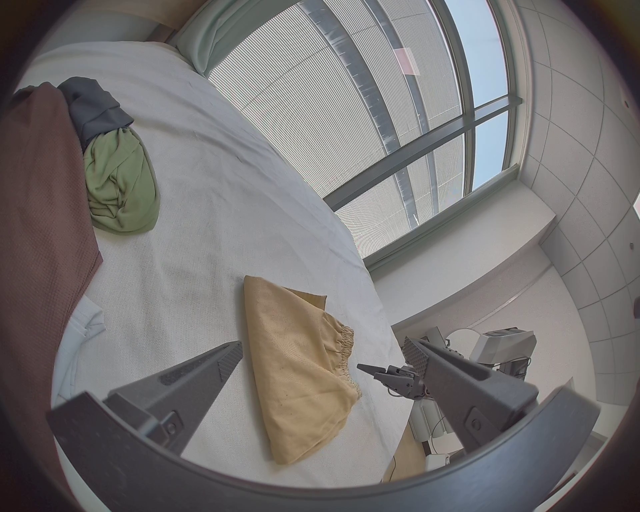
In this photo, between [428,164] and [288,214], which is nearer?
[288,214]

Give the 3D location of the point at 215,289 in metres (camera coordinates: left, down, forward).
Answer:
(0.134, 0.042, 0.201)

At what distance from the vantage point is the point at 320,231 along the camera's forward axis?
2.512ft

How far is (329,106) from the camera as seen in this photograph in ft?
2.935

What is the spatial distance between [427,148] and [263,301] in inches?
65.16

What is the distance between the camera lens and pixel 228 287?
0.220 metres

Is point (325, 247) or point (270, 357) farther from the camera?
point (325, 247)

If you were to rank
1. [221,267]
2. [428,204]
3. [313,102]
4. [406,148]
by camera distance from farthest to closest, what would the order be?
[428,204] → [406,148] → [313,102] → [221,267]

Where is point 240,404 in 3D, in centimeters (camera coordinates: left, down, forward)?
(8.7, 16.3, 14.3)

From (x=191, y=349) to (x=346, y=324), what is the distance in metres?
0.410

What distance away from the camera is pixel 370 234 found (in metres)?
1.873

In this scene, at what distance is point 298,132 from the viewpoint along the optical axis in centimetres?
99.3

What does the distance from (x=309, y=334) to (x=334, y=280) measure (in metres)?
0.329

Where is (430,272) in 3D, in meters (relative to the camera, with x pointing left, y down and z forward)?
(-1.280, 0.181, 1.797)

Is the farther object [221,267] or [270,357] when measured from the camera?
[221,267]

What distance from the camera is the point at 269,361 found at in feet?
0.591

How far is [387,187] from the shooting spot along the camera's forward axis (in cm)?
144.9

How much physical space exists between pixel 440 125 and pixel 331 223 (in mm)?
1392

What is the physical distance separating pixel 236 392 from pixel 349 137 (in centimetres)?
144.0

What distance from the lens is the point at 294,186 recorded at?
802 millimetres

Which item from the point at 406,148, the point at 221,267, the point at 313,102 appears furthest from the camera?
the point at 406,148

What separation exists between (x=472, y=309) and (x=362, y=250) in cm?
184.0

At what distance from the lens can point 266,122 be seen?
2.899 ft
